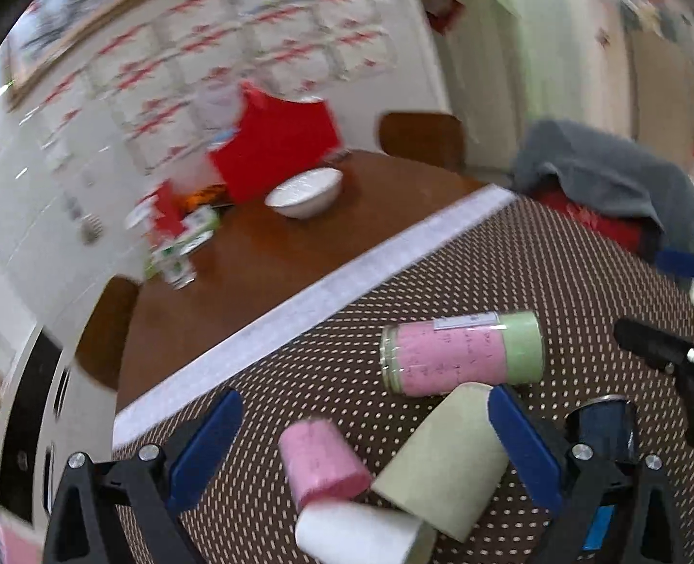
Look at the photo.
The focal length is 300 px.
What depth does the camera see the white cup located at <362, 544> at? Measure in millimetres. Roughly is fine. 134 mm from the camera.
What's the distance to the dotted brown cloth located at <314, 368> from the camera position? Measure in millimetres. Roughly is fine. I'd say 328 mm.
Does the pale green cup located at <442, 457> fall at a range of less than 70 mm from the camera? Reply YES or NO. NO
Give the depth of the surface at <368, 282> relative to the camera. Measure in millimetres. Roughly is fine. 405 mm.
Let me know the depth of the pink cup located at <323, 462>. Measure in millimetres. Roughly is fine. Looks like 185 mm.
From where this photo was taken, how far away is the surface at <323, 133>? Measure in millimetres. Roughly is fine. I'd estimate 902 mm.
